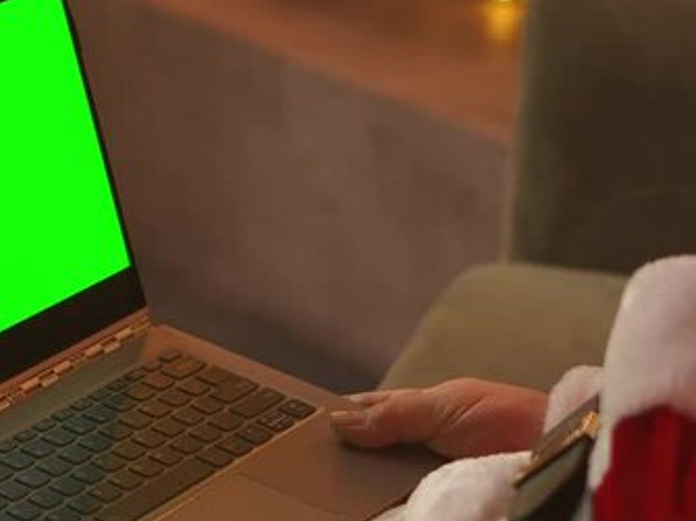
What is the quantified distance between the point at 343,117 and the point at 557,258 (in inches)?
20.5

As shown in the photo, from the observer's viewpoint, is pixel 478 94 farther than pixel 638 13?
Yes

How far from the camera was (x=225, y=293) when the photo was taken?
2640mm

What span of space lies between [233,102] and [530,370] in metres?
0.88

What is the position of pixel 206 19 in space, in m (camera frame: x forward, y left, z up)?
(2.53, 0.17, 0.29)

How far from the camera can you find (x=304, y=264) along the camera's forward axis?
100 inches

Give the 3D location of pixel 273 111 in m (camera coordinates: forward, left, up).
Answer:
(2.50, 0.09, 0.18)

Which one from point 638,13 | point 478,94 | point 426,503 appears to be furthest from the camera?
point 478,94

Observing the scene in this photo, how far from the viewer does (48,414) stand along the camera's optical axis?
1331 millimetres

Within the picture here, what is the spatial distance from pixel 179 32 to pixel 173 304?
0.34m

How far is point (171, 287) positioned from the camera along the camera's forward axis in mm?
2660

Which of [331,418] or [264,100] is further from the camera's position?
[264,100]

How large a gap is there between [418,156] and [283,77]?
0.20 metres

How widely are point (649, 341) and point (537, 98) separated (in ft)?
2.99

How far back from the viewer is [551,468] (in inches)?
42.9

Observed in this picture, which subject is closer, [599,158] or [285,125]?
[599,158]

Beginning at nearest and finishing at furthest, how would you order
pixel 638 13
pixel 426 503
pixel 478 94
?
1. pixel 426 503
2. pixel 638 13
3. pixel 478 94

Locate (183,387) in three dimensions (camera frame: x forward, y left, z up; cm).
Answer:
(137, 11, -8)

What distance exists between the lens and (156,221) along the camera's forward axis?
2696mm

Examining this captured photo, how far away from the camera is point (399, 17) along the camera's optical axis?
8.50 feet

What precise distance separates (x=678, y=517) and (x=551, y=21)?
1.00 m

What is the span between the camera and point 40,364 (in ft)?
4.45

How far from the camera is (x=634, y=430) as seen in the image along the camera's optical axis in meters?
1.01
